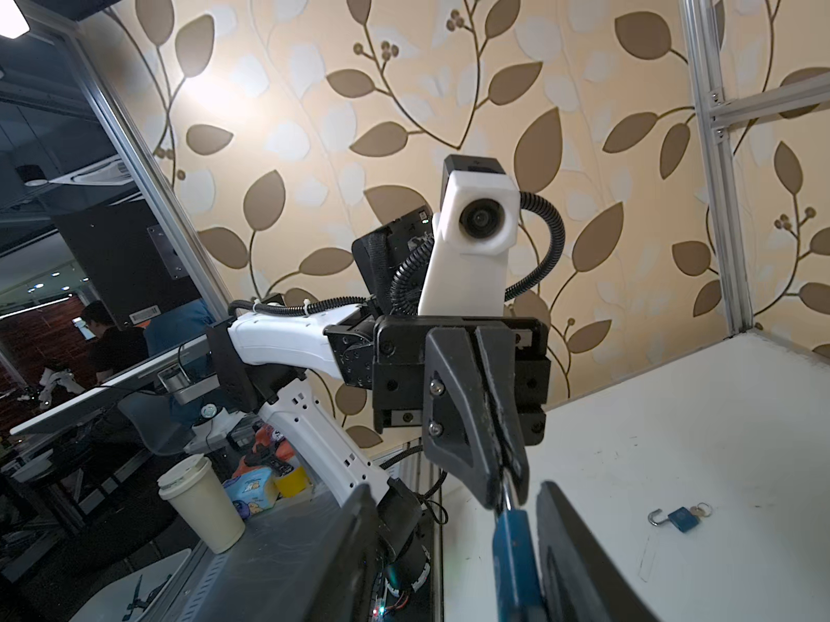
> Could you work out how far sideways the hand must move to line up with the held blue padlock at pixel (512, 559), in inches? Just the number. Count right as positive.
+0.6
